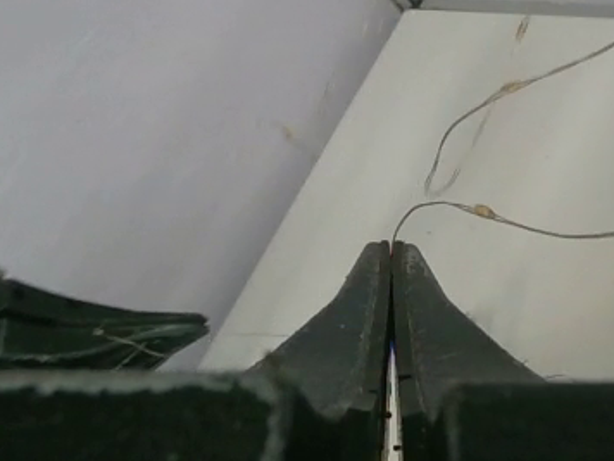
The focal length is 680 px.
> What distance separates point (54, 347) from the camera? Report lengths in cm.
Point (54, 347) sits about 41.7 cm away.
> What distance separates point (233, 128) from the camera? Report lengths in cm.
Point (233, 128) sits about 90.9 cm away.
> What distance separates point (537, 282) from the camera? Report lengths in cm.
Point (537, 282) sits about 63.2 cm away.
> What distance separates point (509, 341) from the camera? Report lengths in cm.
Point (509, 341) sits about 62.7 cm away.
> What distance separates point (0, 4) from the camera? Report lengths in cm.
Point (0, 4) sits about 71.9 cm away.
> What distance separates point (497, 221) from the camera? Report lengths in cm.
Point (497, 221) sits about 69.6 cm away.
